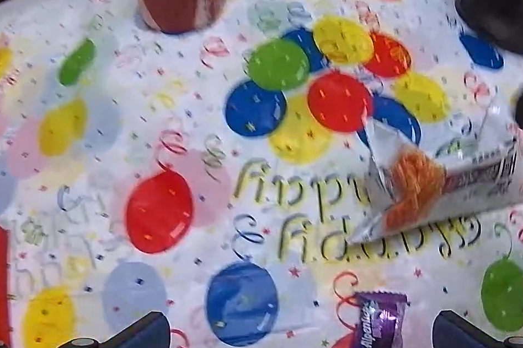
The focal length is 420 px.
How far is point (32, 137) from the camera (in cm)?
25.0
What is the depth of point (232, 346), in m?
0.20
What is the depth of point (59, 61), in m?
0.28
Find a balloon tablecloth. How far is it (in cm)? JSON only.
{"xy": [175, 115], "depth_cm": 26.0}
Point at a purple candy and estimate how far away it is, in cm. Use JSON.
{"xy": [376, 335], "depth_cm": 20.2}
